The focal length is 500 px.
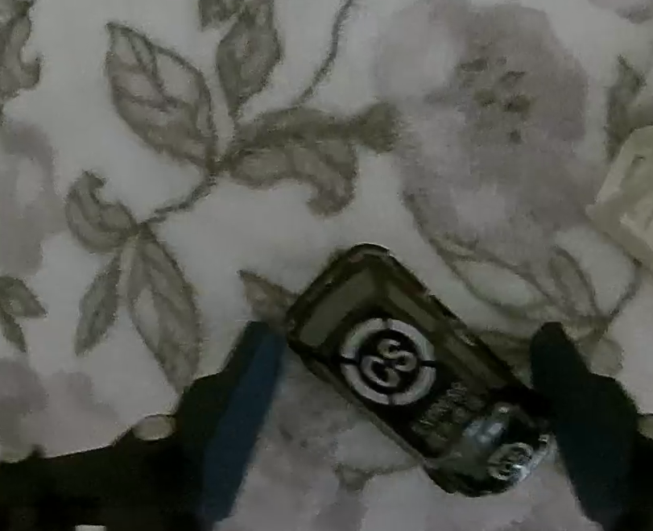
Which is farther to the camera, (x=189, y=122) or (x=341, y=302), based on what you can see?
(x=189, y=122)

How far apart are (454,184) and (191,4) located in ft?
0.306

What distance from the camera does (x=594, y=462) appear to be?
7.7 centimetres

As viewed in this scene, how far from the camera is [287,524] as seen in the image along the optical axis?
12.7cm

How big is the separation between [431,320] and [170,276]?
0.231 feet

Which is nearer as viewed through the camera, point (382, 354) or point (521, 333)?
point (382, 354)

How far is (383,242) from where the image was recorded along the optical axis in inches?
4.89

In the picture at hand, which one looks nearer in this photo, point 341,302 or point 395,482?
point 341,302

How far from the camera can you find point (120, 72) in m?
0.130

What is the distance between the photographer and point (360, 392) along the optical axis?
102mm

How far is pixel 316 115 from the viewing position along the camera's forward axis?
12.5 centimetres

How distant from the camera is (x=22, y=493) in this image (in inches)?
2.73

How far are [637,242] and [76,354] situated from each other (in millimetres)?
160

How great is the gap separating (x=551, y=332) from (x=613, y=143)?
0.057 meters

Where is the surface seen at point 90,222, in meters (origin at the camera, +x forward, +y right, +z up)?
(0.131, -0.068, 0.010)

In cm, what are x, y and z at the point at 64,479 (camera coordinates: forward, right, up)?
(7.5, -4.8, -3.9)

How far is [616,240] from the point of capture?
0.387ft

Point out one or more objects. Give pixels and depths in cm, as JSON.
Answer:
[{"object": "floral cloth", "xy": [323, 14], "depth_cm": 12.5}, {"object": "black toy car", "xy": [411, 369], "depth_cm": 9.9}]
